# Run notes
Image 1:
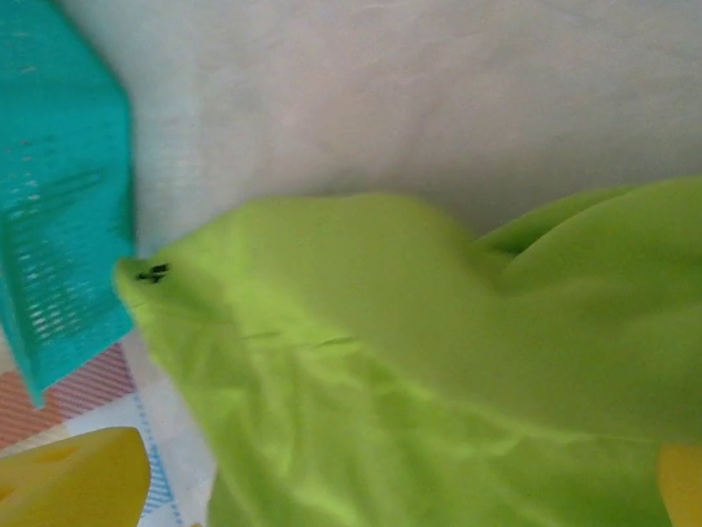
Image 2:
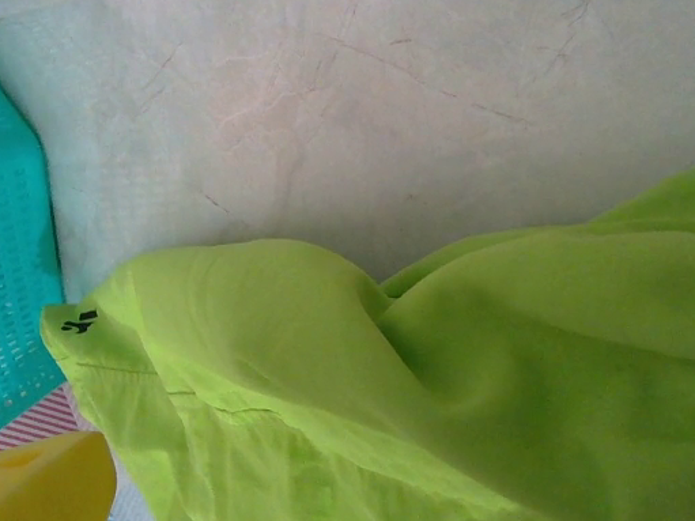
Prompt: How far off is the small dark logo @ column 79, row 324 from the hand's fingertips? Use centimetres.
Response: 33.1 cm

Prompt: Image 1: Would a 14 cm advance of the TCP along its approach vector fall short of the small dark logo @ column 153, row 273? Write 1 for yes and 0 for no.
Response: 1

